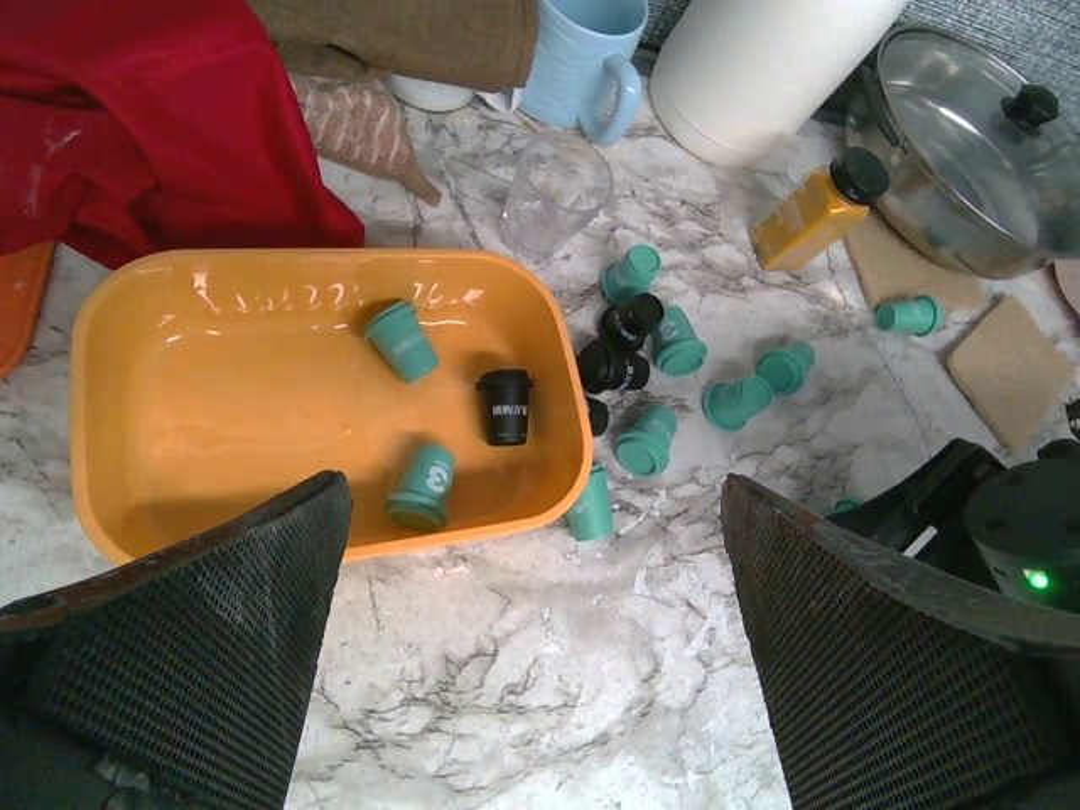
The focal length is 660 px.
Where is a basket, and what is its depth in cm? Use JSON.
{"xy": [220, 405], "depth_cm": 36.2}
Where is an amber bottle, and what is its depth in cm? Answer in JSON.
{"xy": [815, 211], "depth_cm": 49.2}
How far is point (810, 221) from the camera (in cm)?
49.8
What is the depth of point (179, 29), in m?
0.331
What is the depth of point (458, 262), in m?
0.378
